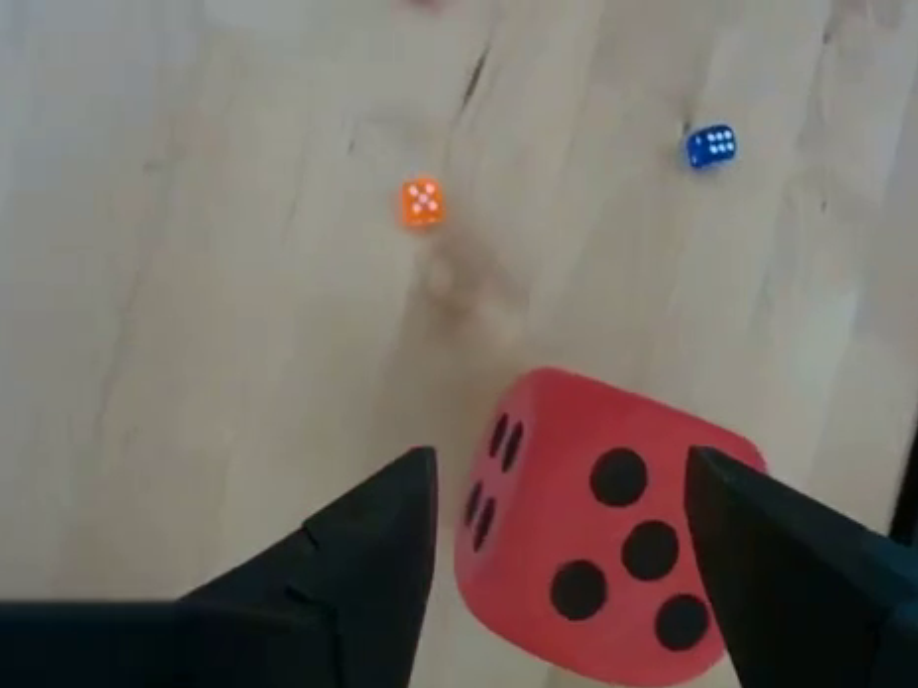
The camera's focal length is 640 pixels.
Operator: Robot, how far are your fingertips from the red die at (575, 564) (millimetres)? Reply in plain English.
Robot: Distance is 82 mm.
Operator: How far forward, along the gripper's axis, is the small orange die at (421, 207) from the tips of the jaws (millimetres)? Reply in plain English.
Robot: I'd say 184 mm.
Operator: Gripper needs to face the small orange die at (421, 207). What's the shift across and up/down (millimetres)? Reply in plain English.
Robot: Jog 43 mm to the left and 24 mm up.
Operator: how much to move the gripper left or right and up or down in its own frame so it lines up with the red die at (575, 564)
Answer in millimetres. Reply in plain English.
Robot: Aligning the claw with the red die at (575, 564) in the tool frame takes 12 mm to the right and 60 mm down.
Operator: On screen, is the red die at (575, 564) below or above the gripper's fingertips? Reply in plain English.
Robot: In the picture, the red die at (575, 564) is below the gripper's fingertips.
